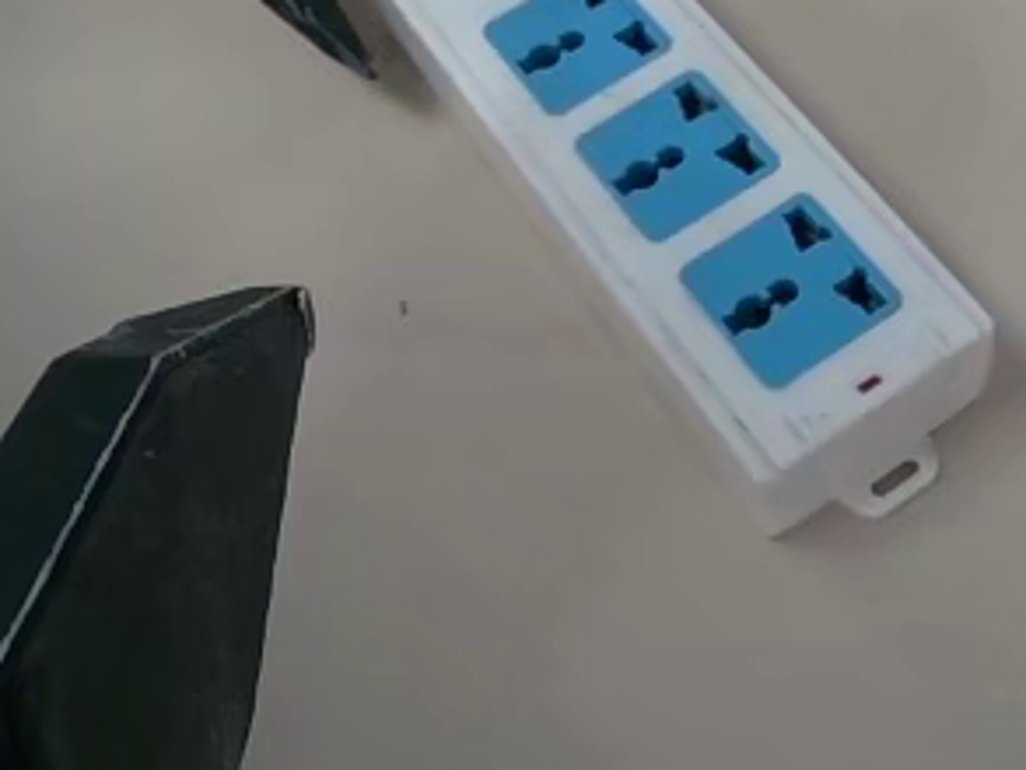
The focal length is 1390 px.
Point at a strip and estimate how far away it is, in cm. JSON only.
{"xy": [677, 173], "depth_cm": 28.8}
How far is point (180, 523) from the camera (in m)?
0.075
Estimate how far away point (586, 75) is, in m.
0.305
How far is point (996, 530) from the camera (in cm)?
27.4
